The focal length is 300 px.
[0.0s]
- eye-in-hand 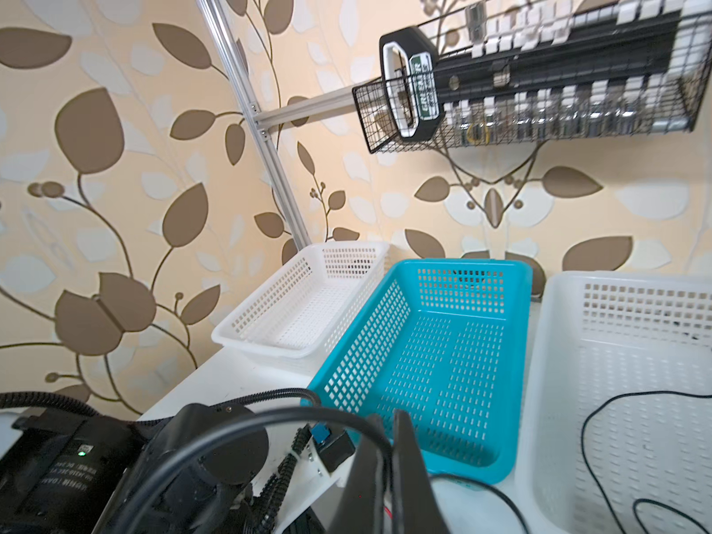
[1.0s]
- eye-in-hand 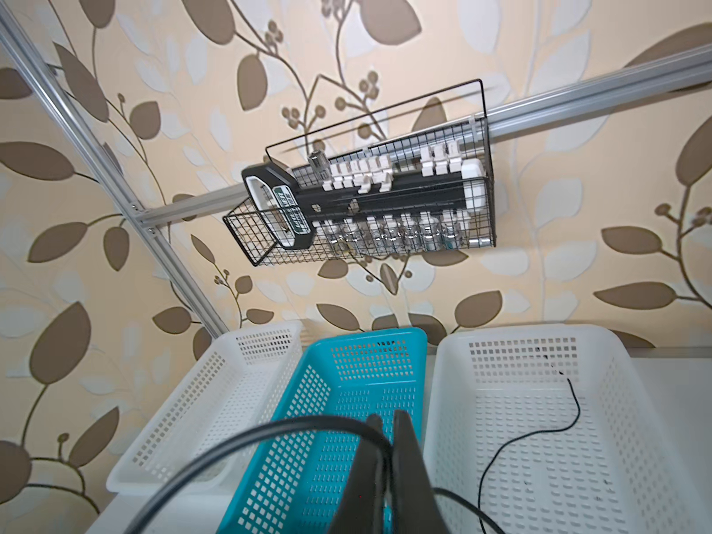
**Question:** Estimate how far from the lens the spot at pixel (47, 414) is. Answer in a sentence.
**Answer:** The z-distance from the camera to the spot at pixel (47, 414) is 0.662 m.

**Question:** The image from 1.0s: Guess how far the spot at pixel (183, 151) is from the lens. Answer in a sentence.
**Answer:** The z-distance from the camera to the spot at pixel (183, 151) is 0.655 m.

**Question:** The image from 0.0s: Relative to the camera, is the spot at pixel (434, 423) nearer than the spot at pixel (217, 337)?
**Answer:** yep

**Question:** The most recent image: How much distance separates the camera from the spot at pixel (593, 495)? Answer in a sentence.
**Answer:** The depth of the spot at pixel (593, 495) is 0.350 m.

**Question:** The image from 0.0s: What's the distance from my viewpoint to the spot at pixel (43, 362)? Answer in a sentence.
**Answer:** Along the camera's viewing axis, the spot at pixel (43, 362) is 0.600 m out.

